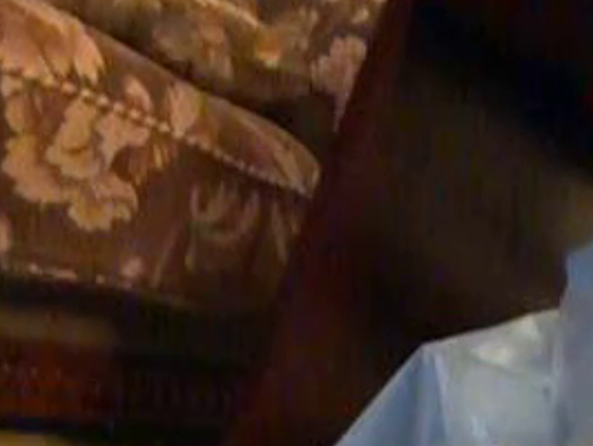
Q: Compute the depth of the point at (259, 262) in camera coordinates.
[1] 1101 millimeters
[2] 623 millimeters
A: 1
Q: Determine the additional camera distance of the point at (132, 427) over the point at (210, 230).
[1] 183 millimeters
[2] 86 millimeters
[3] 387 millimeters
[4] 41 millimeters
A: 1
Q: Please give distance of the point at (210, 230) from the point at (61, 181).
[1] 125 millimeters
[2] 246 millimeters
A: 2
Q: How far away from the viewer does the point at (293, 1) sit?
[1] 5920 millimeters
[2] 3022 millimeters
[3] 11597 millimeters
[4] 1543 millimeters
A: 4
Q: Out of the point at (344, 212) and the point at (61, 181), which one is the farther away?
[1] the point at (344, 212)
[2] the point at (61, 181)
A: 2
